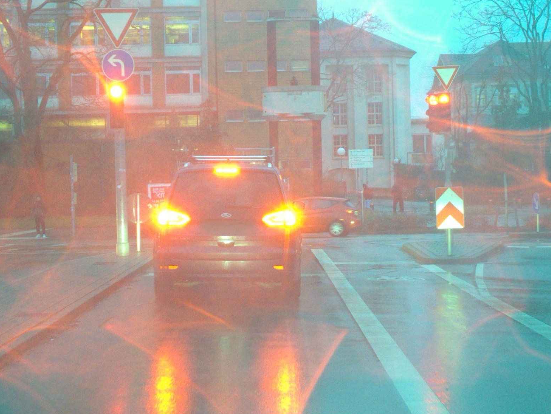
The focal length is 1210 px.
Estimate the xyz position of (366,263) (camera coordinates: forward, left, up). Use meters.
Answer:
(22.28, -1.68, -1.04)

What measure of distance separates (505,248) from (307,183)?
3.83 m

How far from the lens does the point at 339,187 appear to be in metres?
22.3

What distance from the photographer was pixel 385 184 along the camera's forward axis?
73.2 feet

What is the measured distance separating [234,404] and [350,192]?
8.46m

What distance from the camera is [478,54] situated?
81.9 feet

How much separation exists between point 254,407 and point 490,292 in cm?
871

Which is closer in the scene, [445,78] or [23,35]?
[23,35]

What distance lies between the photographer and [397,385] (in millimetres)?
21994

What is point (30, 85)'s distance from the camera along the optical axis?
2211cm

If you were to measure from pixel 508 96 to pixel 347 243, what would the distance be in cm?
397

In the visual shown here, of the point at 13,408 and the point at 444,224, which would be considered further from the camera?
the point at 444,224

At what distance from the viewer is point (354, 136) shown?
73.2 ft

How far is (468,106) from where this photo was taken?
82.5 feet

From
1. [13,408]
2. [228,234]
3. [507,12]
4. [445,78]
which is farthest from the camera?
[445,78]

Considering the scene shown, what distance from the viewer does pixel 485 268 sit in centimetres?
2199

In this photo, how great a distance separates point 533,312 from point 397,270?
2571 millimetres

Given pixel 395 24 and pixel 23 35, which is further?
pixel 395 24

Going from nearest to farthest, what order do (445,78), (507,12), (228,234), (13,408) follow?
(13,408) → (228,234) → (507,12) → (445,78)

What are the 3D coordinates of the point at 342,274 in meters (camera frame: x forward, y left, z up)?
(22.31, -1.24, -1.24)

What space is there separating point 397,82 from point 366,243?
9.83 ft

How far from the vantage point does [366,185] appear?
73.1ft

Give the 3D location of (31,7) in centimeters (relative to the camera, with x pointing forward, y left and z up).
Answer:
(2196, 443, 359)
